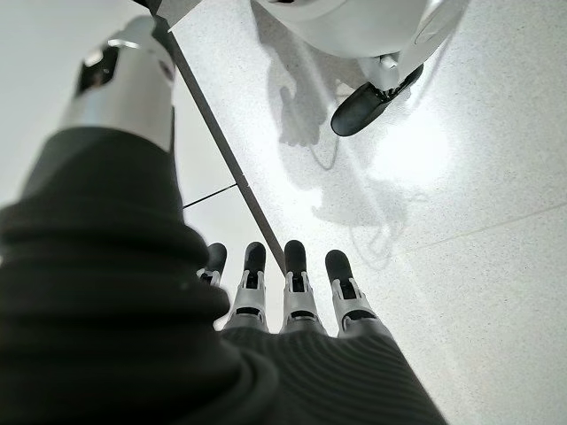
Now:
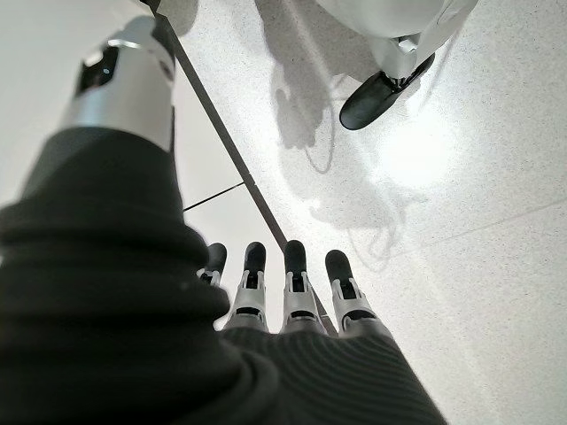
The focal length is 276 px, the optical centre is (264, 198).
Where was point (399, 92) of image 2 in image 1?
[388, 101]
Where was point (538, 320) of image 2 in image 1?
[516, 326]
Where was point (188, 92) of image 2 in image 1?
[184, 95]
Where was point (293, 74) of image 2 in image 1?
[288, 80]
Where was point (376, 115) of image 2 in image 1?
[366, 123]
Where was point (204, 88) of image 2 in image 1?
[200, 89]
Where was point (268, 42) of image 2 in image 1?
[264, 47]
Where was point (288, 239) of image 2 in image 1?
[279, 240]
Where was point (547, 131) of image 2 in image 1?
[530, 143]
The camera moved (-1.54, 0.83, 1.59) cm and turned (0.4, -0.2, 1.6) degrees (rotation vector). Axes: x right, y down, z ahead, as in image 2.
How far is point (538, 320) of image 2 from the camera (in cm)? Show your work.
In image 1: (516, 326)
Lens distortion: too large to triangulate
Depth ≈ 53.1 cm
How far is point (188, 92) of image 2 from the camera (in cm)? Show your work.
In image 1: (184, 95)
Lens distortion: small
Corrected for the turn = (184, 95) rotated by (-0.4, 0.2, -1.6) degrees = (182, 100)
Shift in y = 100 − 92 = 8 px, too small to triangulate
Depth ≈ 52.2 cm
